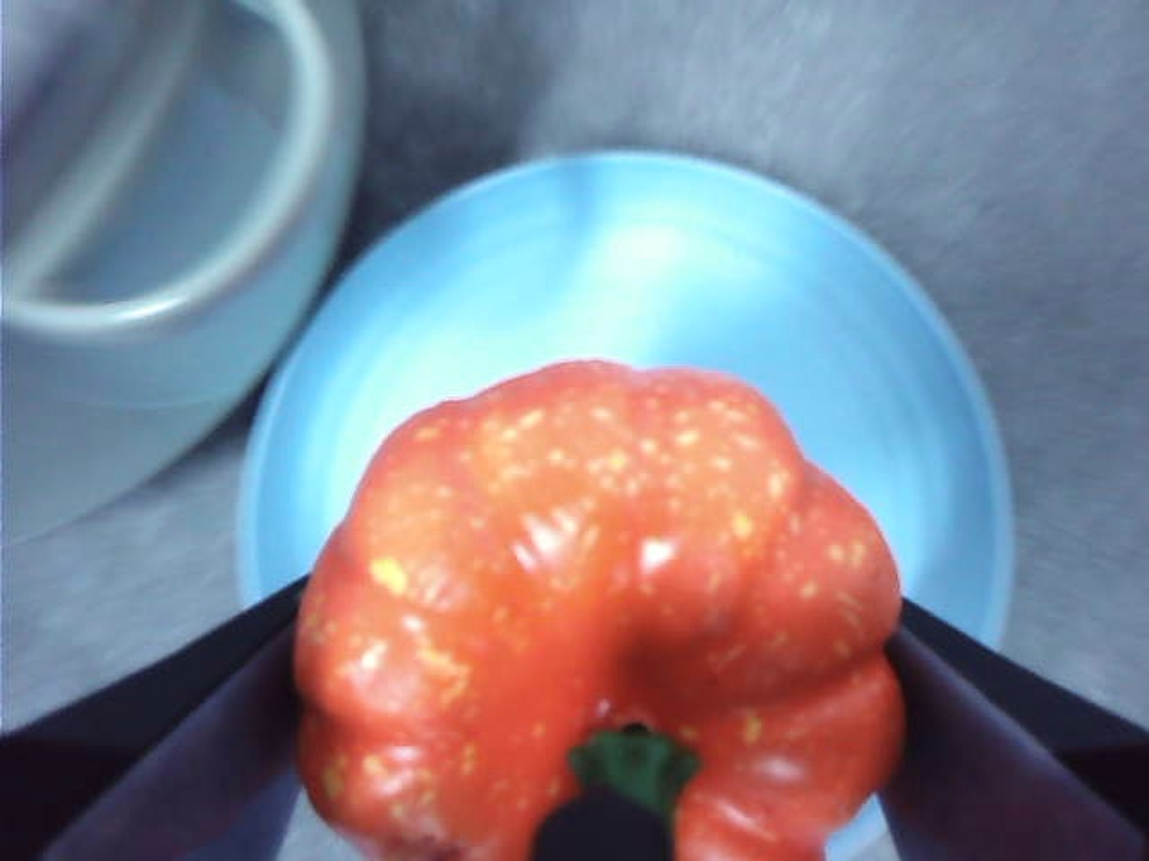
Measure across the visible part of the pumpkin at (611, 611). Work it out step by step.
Physical size ≈ 7.2 cm
Opposite edges: (300, 611), (898, 611)
Size in pixels = 898 - 300 = 598 px
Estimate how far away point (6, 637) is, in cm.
24.2
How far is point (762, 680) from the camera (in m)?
0.090
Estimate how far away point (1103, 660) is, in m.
0.235
